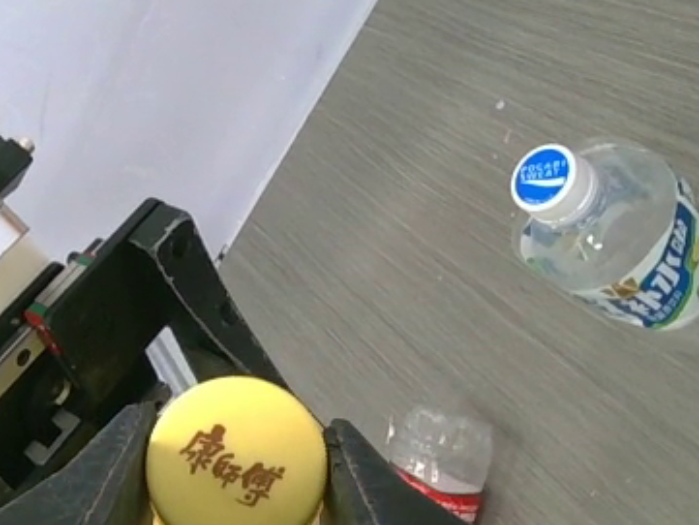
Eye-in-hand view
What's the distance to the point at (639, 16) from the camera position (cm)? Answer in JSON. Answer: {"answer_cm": 56.6}
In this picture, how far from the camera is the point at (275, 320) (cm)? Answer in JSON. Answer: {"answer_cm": 73.2}
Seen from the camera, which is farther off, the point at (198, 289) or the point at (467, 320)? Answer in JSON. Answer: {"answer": "point at (467, 320)"}
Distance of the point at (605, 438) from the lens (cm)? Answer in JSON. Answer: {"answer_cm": 48.2}
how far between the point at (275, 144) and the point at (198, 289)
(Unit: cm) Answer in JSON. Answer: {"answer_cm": 60.8}
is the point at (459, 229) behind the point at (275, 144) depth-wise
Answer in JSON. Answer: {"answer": false}
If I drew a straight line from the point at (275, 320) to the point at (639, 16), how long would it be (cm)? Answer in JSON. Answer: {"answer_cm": 38.8}
